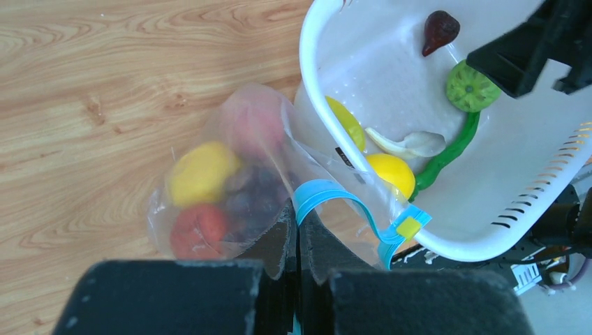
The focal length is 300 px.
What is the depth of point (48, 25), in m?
0.331
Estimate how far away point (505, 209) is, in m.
0.311
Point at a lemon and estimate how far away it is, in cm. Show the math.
Position in the image: (391, 167)
Edges: (378, 154), (412, 191)
Size in pixels = sqrt((412 - 378)^2 + (191 - 154)^2) = 50 px
Actual size: about 6.2 cm
Distance from the camera = focal length * actual size / size in pixels = 300 * 6.2 / 50 = 37.2 cm
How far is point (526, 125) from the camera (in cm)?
42.1
